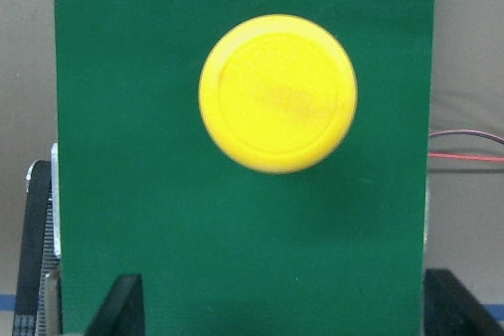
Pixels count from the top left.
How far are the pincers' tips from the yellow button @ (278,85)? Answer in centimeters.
7.0
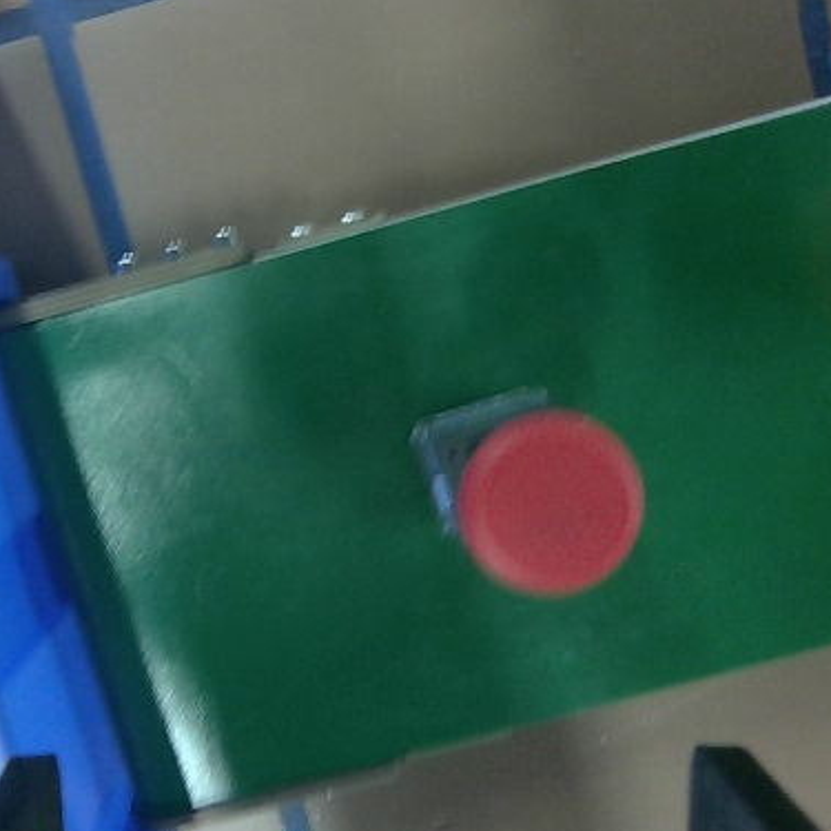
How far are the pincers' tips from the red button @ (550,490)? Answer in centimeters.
9.8
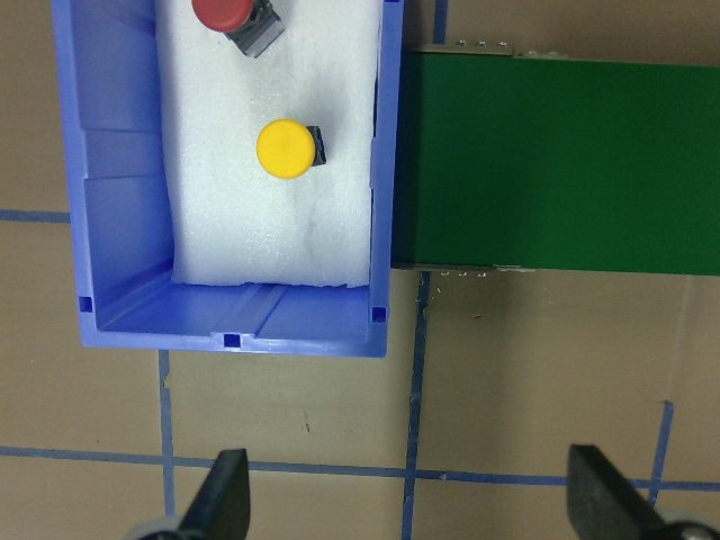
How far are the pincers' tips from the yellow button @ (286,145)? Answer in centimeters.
23.5
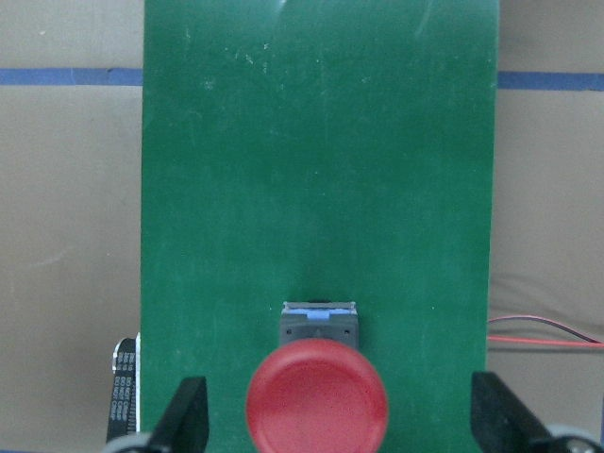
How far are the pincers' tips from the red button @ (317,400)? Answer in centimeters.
1.1
